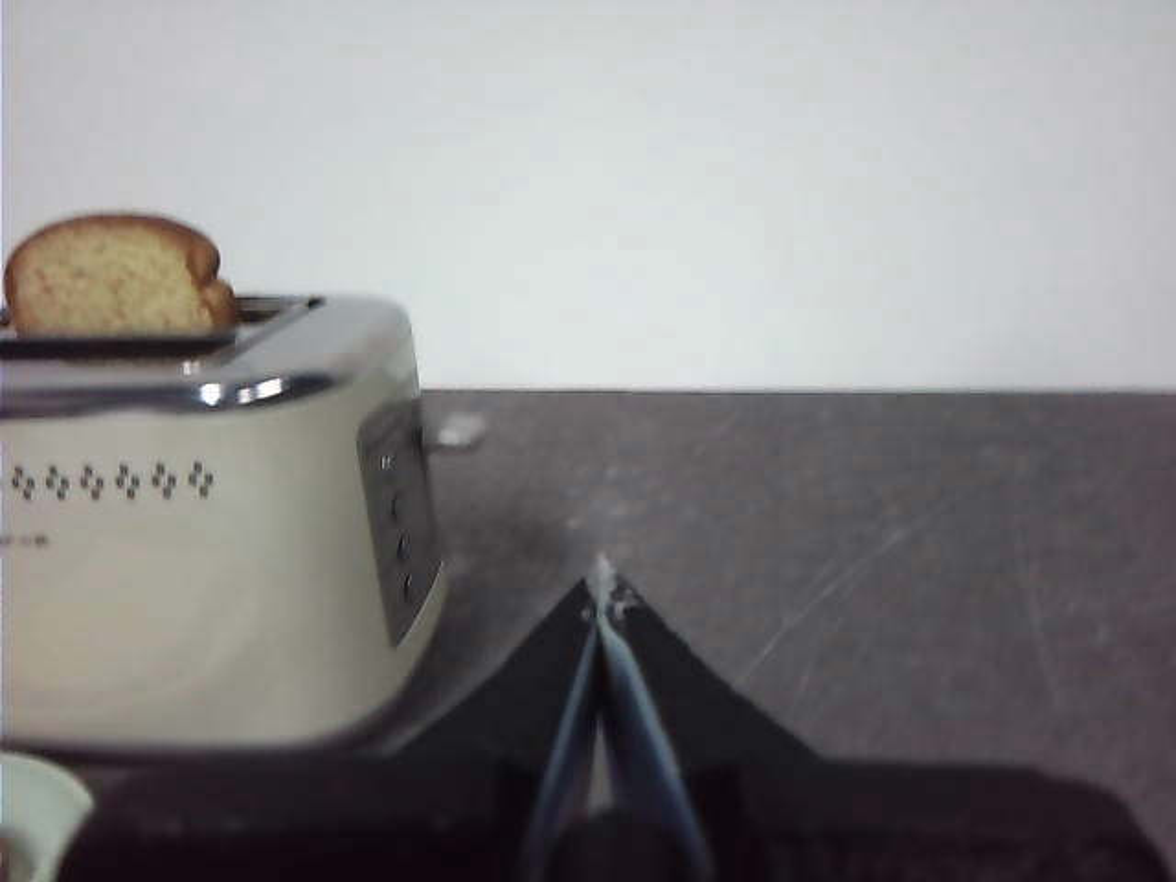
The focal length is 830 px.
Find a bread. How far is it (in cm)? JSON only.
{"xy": [96, 274], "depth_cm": 37.6}
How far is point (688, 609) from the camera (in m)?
0.47
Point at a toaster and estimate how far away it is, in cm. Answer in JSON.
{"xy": [223, 574], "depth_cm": 31.8}
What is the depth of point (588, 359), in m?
0.79
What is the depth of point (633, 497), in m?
0.60
